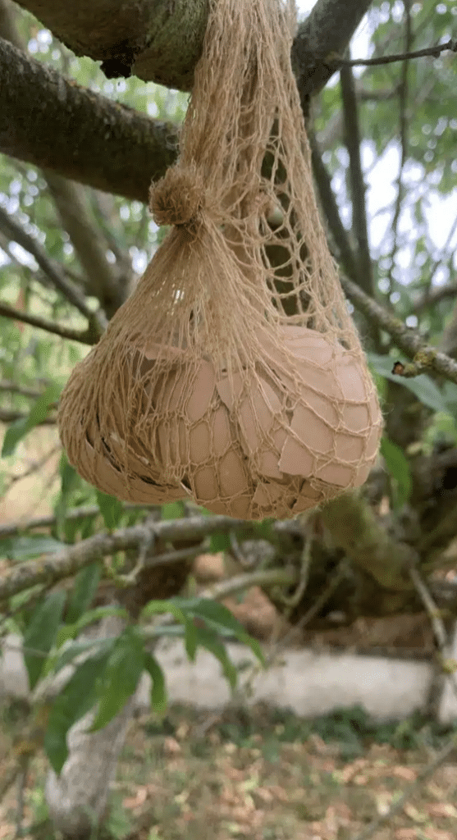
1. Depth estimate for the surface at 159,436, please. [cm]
34.6cm
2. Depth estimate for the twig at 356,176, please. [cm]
57.1cm
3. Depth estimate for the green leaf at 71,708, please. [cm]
53.1cm
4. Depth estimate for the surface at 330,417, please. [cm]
34.4cm
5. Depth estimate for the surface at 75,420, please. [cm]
36.6cm
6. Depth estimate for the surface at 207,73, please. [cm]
35.7cm
